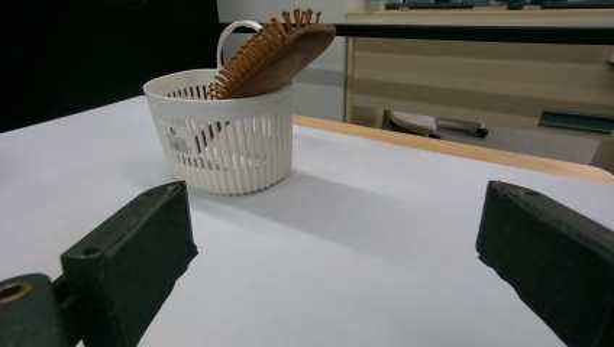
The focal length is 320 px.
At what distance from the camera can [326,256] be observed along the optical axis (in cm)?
24.0

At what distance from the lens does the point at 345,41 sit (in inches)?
55.86

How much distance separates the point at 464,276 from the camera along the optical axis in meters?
0.22

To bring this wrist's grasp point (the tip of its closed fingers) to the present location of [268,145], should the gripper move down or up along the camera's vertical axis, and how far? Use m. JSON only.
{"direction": "up", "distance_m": 0.034}

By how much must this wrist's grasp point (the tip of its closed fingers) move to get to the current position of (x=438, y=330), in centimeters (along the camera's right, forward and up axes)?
(6.9, 7.1, -8.6)

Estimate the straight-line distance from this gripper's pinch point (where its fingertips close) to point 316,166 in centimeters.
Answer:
25.8

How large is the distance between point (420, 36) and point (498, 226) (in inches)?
41.59

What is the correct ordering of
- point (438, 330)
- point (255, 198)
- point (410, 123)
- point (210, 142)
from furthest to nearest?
point (410, 123) → point (255, 198) → point (210, 142) → point (438, 330)

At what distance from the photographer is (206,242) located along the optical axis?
10.15 inches

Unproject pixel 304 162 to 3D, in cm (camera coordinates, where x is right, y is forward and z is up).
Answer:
(-0.2, 38.1, 1.3)

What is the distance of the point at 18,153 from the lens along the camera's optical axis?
424 millimetres

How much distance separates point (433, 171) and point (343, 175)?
4.00 inches

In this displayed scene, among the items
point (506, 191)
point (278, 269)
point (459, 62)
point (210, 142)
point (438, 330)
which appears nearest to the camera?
point (506, 191)

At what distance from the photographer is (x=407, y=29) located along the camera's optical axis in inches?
39.70

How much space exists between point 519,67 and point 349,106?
0.70 meters

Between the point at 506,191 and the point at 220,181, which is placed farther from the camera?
the point at 220,181

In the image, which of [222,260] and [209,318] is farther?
[222,260]

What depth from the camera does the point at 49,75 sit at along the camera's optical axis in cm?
122.1

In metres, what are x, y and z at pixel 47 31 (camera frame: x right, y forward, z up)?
(-0.978, 1.180, 0.538)

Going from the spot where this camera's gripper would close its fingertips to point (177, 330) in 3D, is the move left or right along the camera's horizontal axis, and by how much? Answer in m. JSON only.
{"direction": "left", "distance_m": 0.086}

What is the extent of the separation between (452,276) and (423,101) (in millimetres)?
1313

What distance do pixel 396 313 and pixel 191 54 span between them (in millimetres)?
1576

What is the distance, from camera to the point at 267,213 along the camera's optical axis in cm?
29.1

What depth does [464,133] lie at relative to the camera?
6.382ft

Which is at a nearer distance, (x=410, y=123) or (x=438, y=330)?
(x=438, y=330)

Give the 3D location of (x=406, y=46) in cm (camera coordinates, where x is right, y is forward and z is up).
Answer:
(42.0, 131.7, 53.2)

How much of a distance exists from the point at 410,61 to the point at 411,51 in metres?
0.04
